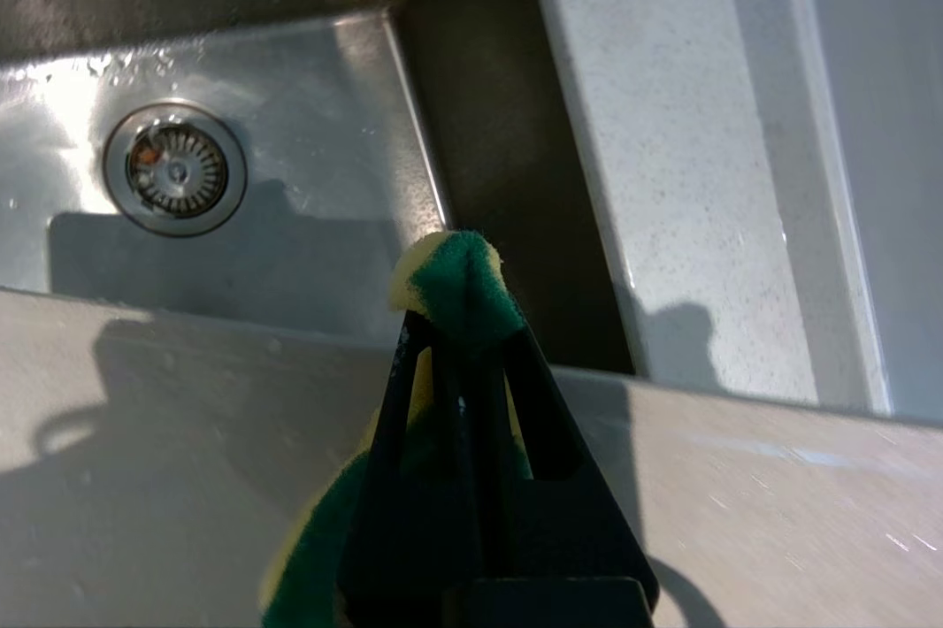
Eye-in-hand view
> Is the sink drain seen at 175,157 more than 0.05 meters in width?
Yes
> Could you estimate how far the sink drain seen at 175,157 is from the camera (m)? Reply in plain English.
The sink drain seen at 175,157 sits 0.530 meters from the camera.
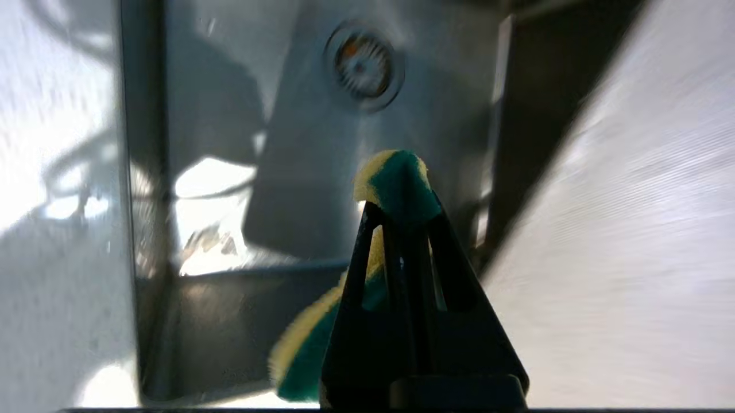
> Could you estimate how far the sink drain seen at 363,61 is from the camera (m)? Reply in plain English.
The sink drain seen at 363,61 sits 0.490 meters from the camera.
